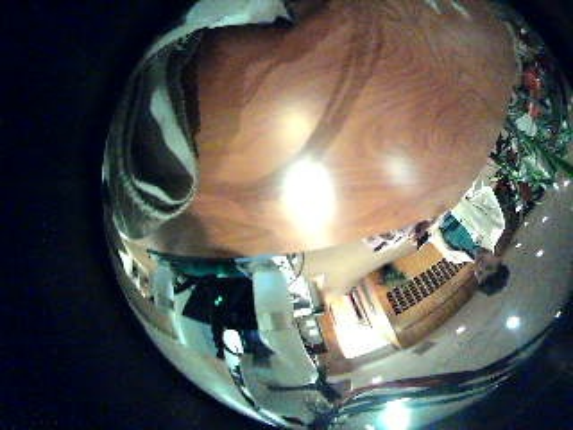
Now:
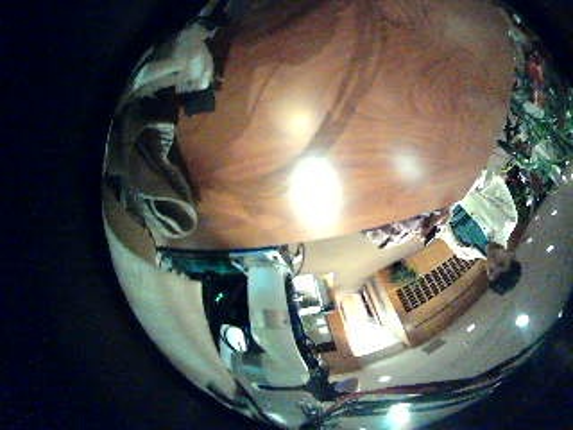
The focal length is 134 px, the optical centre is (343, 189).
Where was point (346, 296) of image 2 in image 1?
[336, 298]
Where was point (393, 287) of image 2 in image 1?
[382, 289]
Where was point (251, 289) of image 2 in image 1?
[257, 292]
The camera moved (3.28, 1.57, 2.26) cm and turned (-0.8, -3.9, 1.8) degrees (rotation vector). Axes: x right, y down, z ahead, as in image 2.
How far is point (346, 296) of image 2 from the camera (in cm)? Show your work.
In image 1: (336, 298)
Lens distortion: too large to triangulate
Depth ~ 456.4 cm
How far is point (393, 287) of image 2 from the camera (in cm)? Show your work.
In image 1: (382, 289)
Lens distortion: too large to triangulate
Depth ~ 348.7 cm
